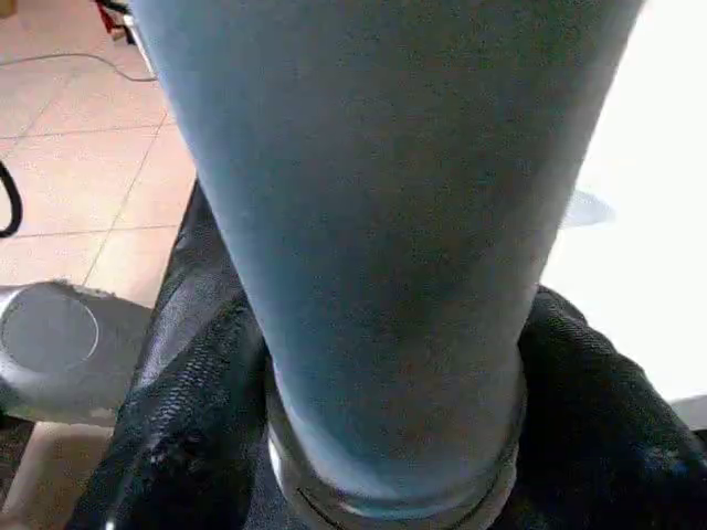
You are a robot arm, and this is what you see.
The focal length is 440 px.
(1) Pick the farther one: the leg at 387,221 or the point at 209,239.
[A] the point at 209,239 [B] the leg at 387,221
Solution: A
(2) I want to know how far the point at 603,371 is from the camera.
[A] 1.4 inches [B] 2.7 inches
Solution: B
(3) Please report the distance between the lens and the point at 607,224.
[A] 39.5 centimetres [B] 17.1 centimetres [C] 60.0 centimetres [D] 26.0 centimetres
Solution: B
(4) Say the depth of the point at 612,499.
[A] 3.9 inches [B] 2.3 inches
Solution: B
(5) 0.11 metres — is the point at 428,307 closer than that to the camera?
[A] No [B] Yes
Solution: B
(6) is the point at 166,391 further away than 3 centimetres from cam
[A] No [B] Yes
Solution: B
